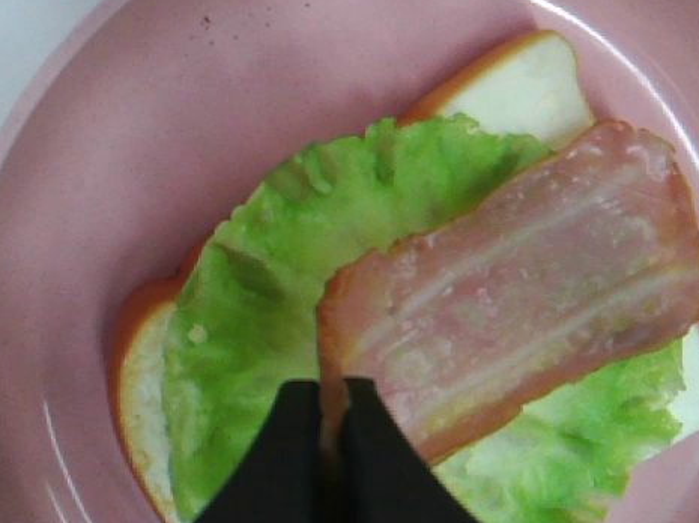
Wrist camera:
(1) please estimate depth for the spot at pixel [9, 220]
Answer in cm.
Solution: 15 cm
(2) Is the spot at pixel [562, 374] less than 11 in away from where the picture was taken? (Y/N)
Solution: Y
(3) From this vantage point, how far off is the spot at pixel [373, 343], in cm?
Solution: 14 cm
